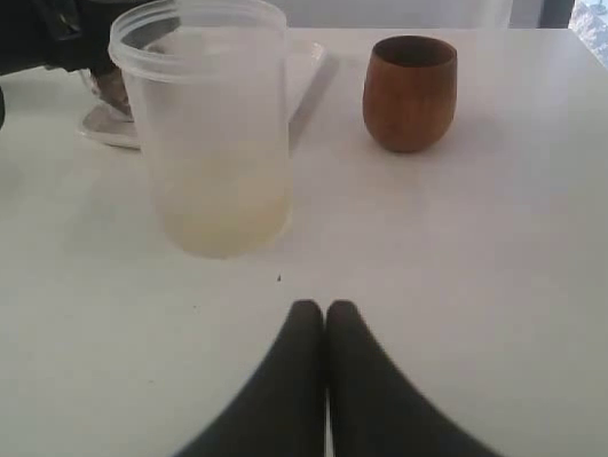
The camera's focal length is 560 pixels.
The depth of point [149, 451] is 26.8 cm.
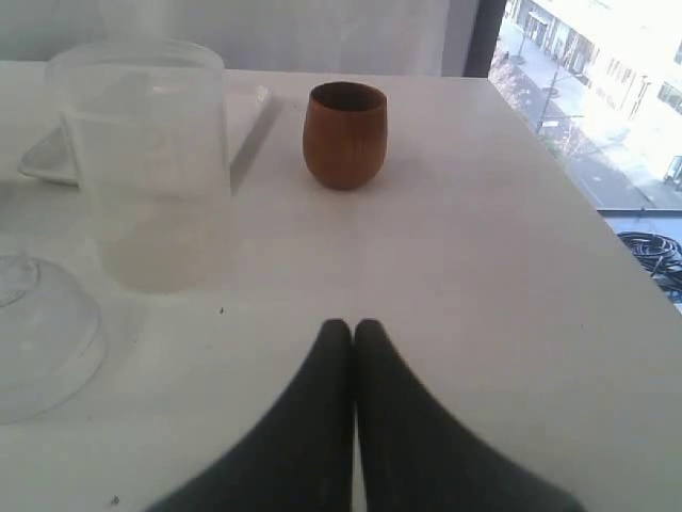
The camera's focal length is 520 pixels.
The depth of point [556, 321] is 35.3 cm.
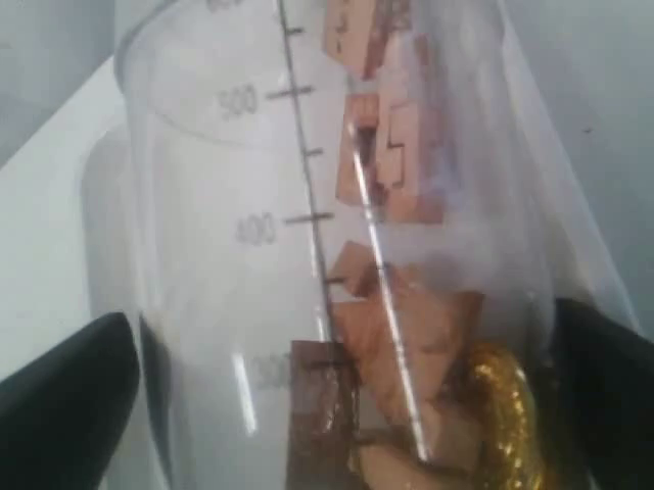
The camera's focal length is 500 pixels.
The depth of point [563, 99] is 14.3 cm.
